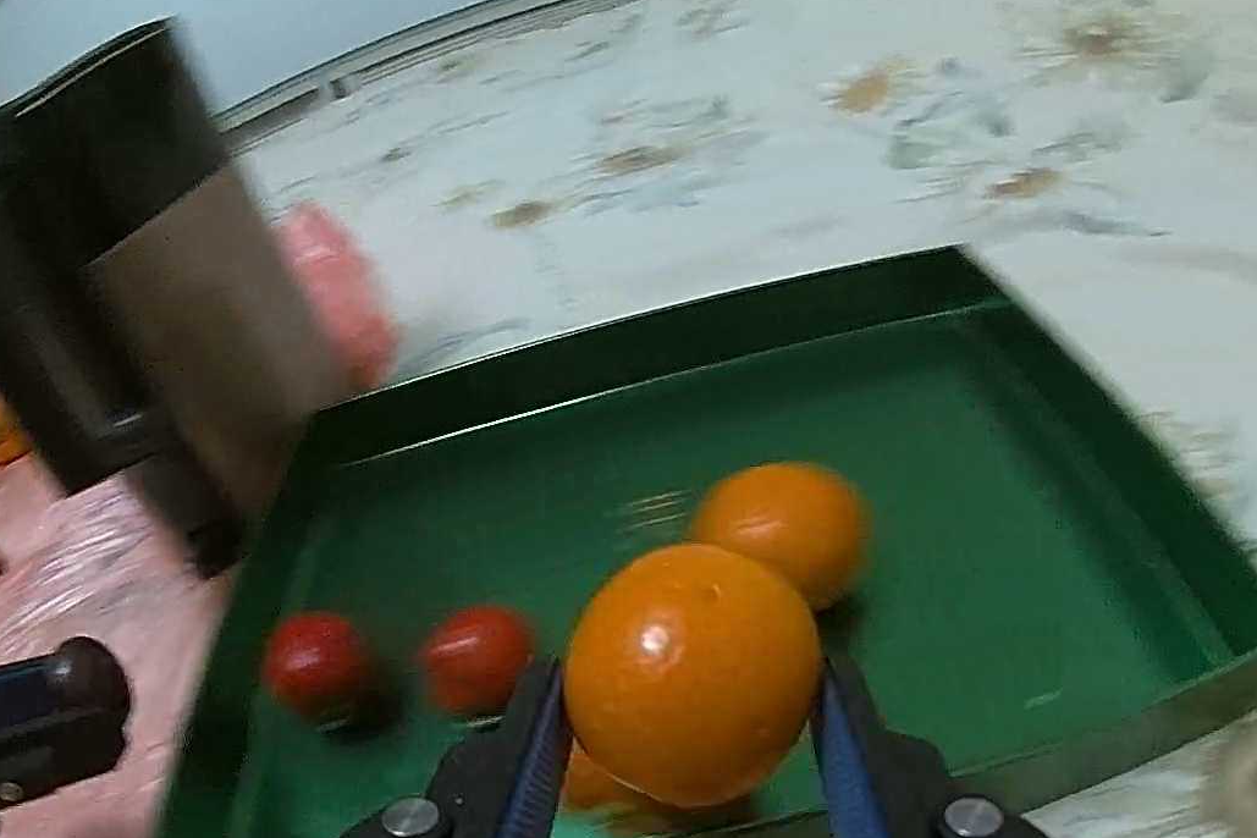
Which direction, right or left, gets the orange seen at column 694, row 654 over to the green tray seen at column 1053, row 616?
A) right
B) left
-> A
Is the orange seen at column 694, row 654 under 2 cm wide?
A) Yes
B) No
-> B
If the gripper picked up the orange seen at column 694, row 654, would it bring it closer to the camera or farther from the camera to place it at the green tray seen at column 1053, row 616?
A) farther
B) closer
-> A
